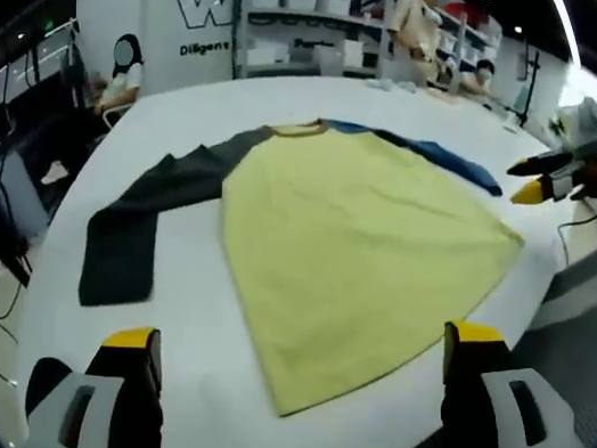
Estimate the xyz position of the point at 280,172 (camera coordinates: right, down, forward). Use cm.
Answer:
(-2.4, -7.0, 32.5)

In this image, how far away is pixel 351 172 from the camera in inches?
13.17

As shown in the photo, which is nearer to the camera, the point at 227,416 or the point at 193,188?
the point at 227,416

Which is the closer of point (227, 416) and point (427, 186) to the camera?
point (227, 416)

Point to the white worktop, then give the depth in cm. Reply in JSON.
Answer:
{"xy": [193, 320], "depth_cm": 16.8}

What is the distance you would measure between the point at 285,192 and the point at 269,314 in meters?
0.157

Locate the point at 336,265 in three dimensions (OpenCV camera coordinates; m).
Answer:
(0.035, 0.037, 0.217)

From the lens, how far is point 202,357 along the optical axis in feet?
0.483

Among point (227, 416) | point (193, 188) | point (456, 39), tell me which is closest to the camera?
point (227, 416)

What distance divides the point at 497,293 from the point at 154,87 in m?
2.849

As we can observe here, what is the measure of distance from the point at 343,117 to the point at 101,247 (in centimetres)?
54.6

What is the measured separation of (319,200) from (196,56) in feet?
8.505

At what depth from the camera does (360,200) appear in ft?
0.949

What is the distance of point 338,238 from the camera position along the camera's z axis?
0.790 ft

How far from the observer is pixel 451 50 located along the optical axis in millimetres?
2224

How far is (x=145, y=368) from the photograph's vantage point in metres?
0.059

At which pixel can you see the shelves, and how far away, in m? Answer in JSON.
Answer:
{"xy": [307, 15], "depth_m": 1.662}

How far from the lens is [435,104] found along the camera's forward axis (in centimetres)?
89.2

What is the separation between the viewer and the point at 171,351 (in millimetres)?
146
